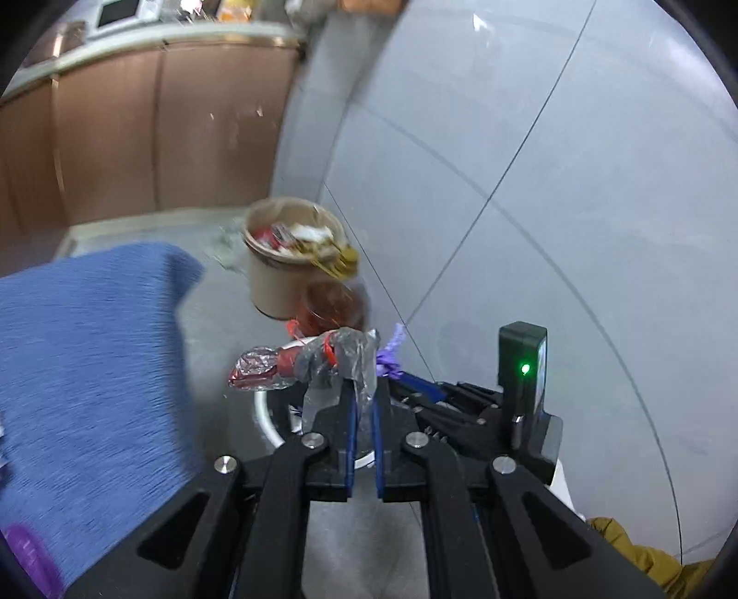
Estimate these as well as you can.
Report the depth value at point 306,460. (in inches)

3

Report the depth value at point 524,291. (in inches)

13

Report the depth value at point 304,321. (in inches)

26

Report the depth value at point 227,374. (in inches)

26

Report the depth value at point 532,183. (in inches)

11

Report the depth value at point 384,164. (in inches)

22

